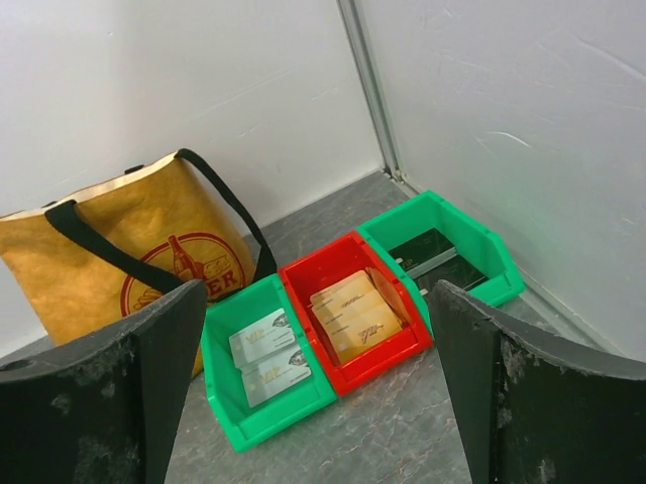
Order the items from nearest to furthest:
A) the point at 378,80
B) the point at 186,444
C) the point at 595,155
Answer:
the point at 595,155 → the point at 186,444 → the point at 378,80

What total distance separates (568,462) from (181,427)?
51.7cm

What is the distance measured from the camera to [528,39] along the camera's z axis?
0.342 meters

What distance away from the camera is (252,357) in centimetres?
51.3

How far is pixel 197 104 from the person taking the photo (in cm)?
66.8

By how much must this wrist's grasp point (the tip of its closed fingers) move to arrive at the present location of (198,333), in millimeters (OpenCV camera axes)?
(-42, 15, -7)

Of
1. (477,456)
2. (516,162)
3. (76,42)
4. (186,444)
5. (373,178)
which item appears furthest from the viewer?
(373,178)

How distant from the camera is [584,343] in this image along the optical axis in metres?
0.416

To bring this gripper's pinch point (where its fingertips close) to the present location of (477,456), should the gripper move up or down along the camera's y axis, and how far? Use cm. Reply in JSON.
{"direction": "down", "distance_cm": 4.1}

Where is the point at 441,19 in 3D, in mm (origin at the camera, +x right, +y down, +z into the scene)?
(137, -256, 447)

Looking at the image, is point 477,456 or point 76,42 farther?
point 76,42

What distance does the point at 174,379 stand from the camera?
118 mm

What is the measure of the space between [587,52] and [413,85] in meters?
0.311

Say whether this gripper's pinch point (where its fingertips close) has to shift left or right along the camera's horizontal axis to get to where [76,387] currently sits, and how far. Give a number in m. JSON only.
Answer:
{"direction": "left", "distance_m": 0.043}

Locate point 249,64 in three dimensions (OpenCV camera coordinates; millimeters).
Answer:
(-120, -301, 660)

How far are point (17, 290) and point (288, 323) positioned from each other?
56.3cm

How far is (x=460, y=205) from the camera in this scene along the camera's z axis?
61.5cm

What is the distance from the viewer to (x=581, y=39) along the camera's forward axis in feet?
0.962

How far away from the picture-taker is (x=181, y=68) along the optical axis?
2.079ft

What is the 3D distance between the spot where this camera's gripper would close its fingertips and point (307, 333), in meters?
0.295

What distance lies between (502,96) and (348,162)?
41.8 cm

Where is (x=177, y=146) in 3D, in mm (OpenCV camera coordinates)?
(-253, -170, 693)

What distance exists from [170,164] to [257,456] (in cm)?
34.2

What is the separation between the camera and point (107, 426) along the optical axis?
8.2 centimetres

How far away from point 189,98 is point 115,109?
0.386ft

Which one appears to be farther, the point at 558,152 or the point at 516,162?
the point at 516,162

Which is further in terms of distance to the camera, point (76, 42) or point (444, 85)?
point (76, 42)
